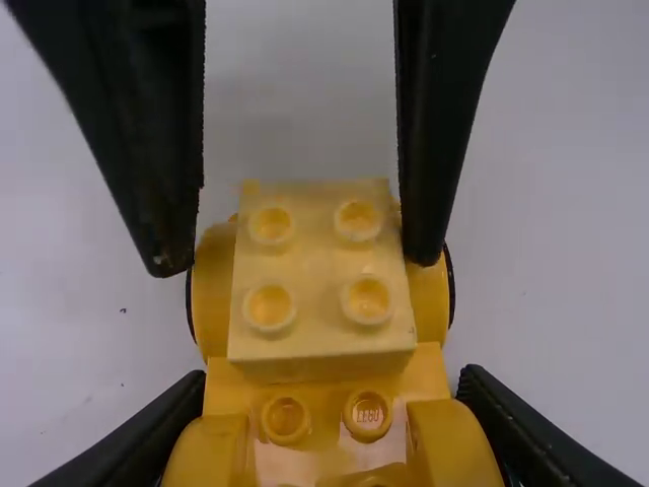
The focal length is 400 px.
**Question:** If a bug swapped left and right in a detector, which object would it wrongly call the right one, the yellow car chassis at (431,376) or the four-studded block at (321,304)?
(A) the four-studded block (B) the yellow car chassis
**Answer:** (A) the four-studded block

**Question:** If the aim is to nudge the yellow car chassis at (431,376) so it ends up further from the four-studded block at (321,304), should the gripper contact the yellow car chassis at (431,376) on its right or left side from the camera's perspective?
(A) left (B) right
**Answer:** (A) left

